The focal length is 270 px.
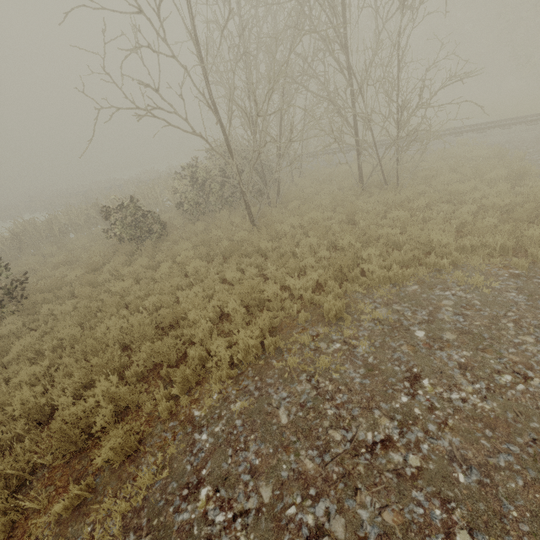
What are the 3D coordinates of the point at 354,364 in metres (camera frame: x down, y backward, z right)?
(1.65, -4.72, 1.48)

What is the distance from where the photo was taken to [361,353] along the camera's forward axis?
4.88m

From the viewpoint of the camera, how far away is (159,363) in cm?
582

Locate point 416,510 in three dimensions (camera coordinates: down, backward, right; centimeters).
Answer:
(263, -296, 161)

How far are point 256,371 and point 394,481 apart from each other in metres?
2.59

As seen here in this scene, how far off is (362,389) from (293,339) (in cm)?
165

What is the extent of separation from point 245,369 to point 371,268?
3715 mm

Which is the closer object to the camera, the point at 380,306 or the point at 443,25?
the point at 380,306

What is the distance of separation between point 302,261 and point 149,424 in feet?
16.3

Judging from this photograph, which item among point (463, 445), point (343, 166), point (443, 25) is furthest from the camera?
point (443, 25)

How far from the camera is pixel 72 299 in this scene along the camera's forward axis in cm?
945

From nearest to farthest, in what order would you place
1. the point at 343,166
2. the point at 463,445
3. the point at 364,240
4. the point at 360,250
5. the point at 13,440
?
the point at 463,445 → the point at 13,440 → the point at 360,250 → the point at 364,240 → the point at 343,166

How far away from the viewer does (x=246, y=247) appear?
932cm

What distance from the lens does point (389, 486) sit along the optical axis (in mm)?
3186

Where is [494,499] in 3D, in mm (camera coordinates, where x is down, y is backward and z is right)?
(2461, -2900, 2406)

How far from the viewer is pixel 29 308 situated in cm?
870

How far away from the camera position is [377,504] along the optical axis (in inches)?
121

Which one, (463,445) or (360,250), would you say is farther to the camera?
(360,250)

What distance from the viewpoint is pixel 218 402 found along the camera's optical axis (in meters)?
4.68

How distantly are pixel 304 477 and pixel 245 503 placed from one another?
78 cm

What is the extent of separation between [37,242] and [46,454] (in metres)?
16.5

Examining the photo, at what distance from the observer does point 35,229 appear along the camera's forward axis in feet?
54.1

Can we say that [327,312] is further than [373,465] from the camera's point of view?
Yes
